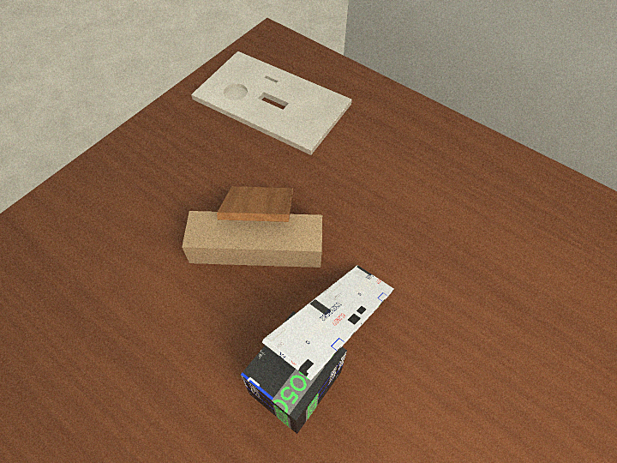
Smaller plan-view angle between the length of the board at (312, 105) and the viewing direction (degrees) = 60
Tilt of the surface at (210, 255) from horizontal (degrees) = 90
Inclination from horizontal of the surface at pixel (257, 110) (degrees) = 0
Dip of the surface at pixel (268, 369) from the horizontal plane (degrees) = 0
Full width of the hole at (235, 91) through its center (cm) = 3
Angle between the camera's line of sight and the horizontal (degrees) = 59
